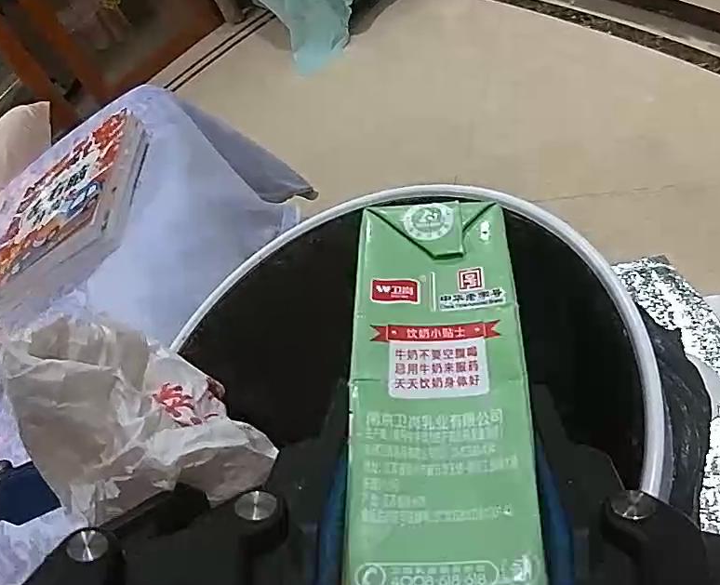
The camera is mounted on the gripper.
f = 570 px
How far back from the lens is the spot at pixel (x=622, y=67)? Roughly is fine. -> approximately 1.00 m
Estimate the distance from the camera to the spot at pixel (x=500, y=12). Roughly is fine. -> approximately 1.36 m
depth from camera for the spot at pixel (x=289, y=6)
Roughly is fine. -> approximately 1.64 m
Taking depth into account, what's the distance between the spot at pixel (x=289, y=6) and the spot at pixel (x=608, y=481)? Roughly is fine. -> approximately 1.83 m
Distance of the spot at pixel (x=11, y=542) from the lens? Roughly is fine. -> approximately 0.25 m
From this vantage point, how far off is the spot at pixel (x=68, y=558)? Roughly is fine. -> approximately 0.07 m
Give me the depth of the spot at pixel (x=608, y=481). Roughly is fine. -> approximately 0.08 m
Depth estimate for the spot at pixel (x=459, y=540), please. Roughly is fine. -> approximately 0.08 m
